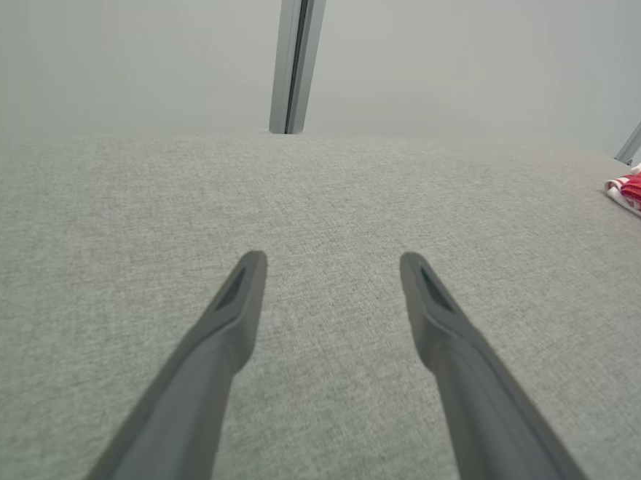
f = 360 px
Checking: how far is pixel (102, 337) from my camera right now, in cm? 12.7 centimeters
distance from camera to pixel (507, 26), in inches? 25.1 inches
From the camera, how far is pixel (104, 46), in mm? 460 millimeters
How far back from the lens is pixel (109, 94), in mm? 497 millimeters
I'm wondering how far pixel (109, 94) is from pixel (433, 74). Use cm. 53.4 centimeters
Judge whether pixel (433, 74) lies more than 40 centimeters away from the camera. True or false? true
